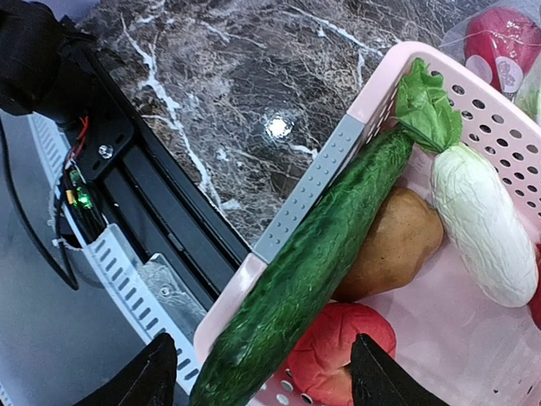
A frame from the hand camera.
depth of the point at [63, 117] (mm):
231
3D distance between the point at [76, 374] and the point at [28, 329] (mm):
95
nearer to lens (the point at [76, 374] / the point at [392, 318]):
point at [392, 318]
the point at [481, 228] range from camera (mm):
135
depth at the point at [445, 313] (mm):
175
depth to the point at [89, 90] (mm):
241
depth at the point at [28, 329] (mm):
252
